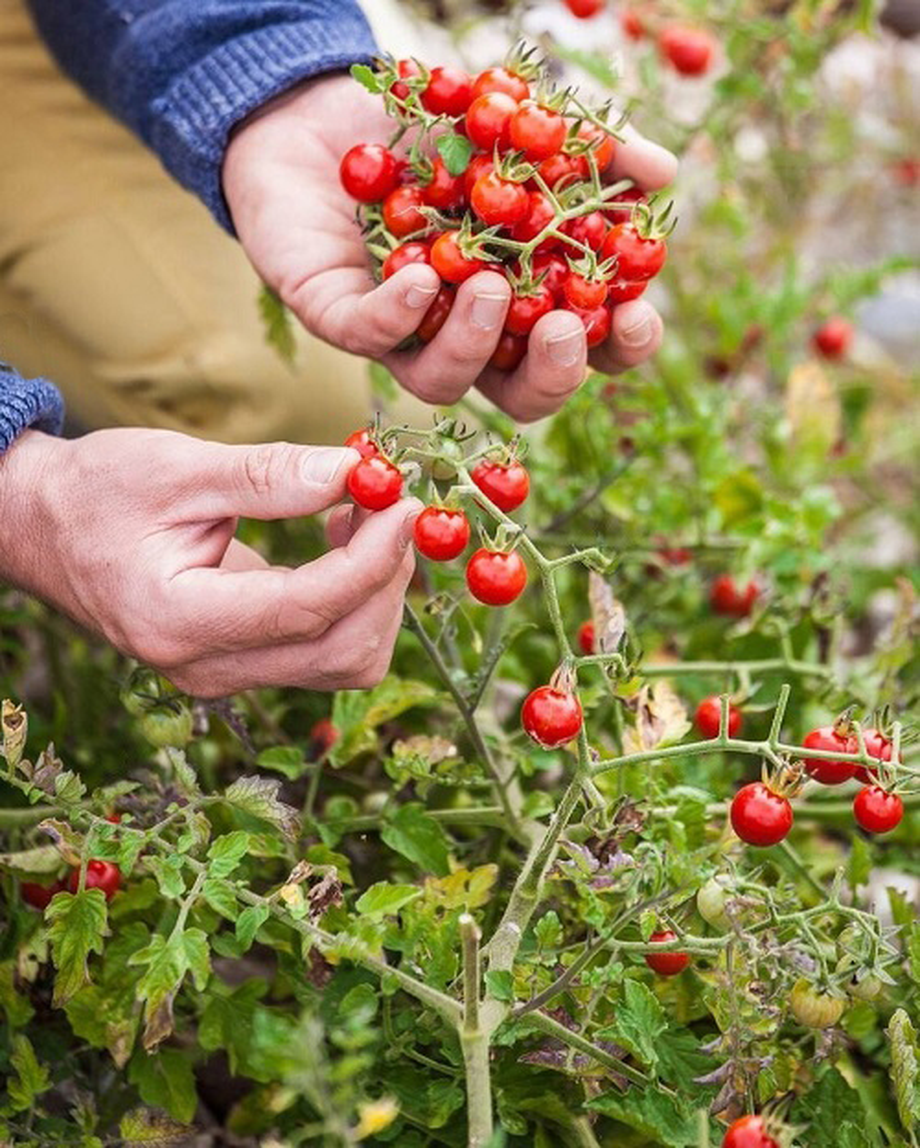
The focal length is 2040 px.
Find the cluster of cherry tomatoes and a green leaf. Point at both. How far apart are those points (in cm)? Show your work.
Cluster of cherry tomatoes: at (503, 199), depth: about 72.1 cm
Green leaf: at (74, 937), depth: about 66.6 cm
Difference across the image: about 28.8 cm
Depth difference = 72.1 - 66.6 = 5.5 cm
Straight-line distance = sqrt(difference across the image^2 + depth difference^2) = sqrt(28.8^2 + 5.5^2) = 29.3 cm
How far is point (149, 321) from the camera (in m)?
1.011
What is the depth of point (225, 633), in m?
0.685
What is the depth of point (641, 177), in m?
0.800
